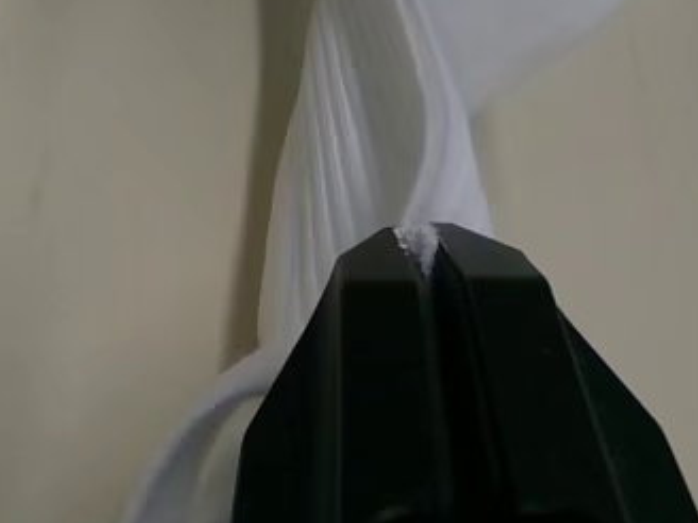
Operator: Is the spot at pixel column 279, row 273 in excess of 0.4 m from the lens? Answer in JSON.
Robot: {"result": false}
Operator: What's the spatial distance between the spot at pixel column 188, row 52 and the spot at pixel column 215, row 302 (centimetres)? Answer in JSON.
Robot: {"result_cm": 5.2}
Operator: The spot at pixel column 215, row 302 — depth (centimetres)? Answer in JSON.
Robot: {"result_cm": 16.0}
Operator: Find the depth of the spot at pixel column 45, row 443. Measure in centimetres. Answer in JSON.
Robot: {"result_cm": 13.3}
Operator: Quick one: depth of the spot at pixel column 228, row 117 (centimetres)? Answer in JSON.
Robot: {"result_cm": 17.2}
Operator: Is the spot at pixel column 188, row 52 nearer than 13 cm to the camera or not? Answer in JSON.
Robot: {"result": false}
